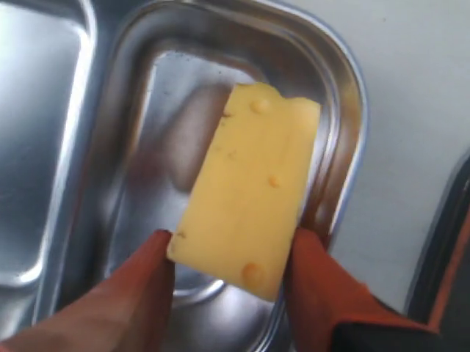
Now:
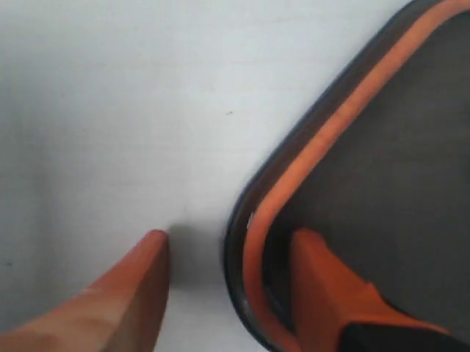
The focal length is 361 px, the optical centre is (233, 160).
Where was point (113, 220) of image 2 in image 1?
[385, 226]
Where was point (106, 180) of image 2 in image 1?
[393, 201]
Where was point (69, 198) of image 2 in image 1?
[369, 204]
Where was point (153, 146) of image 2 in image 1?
[426, 190]
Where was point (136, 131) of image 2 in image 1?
[421, 177]
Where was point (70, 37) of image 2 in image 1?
[413, 107]
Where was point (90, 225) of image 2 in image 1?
[372, 224]
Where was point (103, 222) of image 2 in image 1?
[380, 225]
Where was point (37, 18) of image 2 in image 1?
[401, 88]
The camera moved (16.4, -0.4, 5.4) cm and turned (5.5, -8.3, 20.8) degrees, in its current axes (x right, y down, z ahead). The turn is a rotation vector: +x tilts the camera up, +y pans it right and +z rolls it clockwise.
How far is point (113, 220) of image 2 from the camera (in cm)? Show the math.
In image 1: (385, 226)
Lens distortion: small
Without the rotation = (385, 226) rotated by (-5.5, 8.3, -20.8) degrees = (475, 194)
Shift in x = 475 - 113 = 362 px
Pixels from centre = 475 - 233 = 242 px
Depth = (focal length * move right - pixels from centre * move ahead) / shift = (361 * 16.4 - 242 * 5.4) / 362 = (5920.4 - 1306.8) / 362 = 4613.6 / 362 = 12.7 cm
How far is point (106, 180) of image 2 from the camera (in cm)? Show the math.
In image 1: (393, 201)
Lens distortion: small
Without the rotation = (393, 201) rotated by (-5.5, 8.3, -20.8) degrees = (472, 165)
Shift in x = 472 - 106 = 366 px
Pixels from centre = 472 - 233 = 239 px
Depth = (focal length * move right - pixels from centre * move ahead) / shift = (361 * 16.4 - 239 * 5.4) / 366 = (5920.4 - 1290.6) / 366 = 4629.8 / 366 = 12.6 cm
